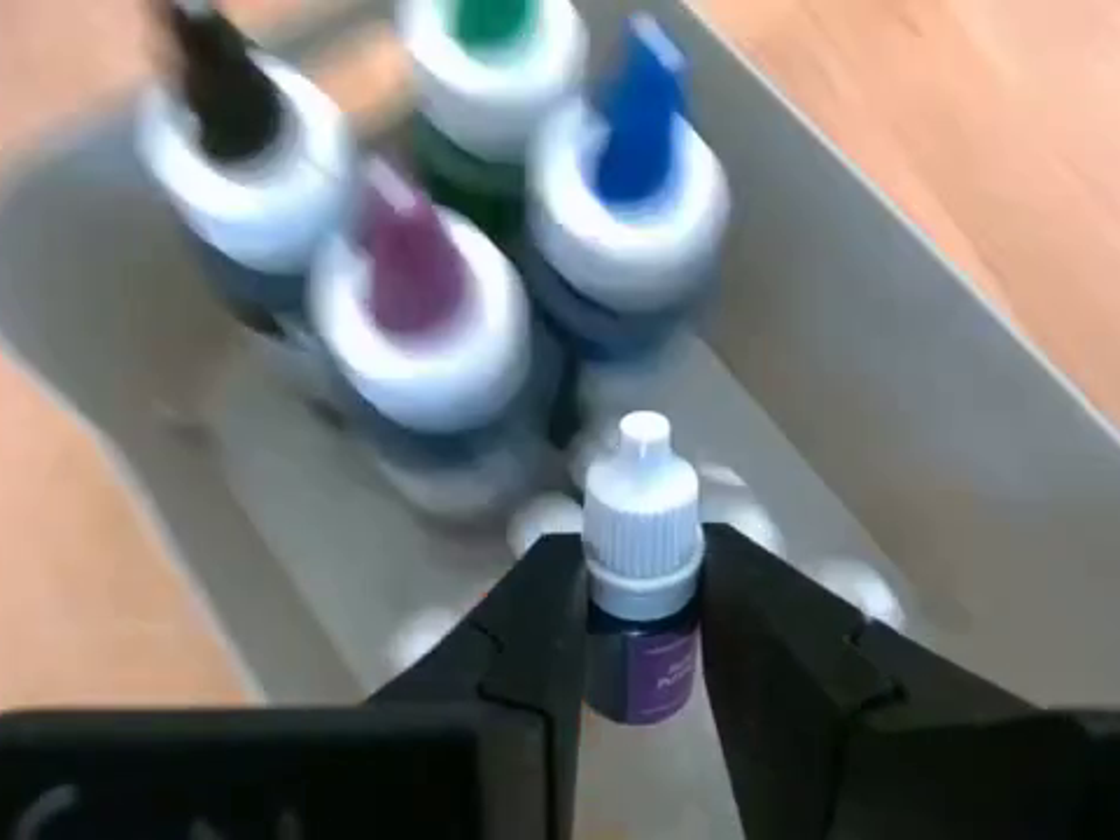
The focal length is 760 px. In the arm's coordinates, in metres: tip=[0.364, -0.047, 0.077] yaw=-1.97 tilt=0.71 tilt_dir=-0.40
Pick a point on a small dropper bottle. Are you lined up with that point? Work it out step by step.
Small dropper bottle: at (638, 582)
Spot straight below the gripper: (639, 551)
Gap right in the picture ≈ -0.003 m
Gap up in the picture ≈ -0.007 m
Picture right, in the arm's axes = (cos(yaw), sin(yaw)) = (cos(-1.97), sin(-1.97)) = (-0.389, -0.921)
Picture up, in the arm's axes = (-sin(yaw), cos(yaw)) = (0.921, -0.389)
Move = gap right × picture right + gap up × picture up = -0.003 × (-0.389, -0.921) + (-0.007) × (0.921, -0.389) = (-0.005, 0.005) m
New position = tip + move = (0.364, -0.047) + (-0.005, 0.005) = (0.359, -0.042) m
Distance to move = √((-0.005)² + 0.005²) = 0.007 m
Lined up (within 0.02 m)? 0.007 < 0.02, so yes
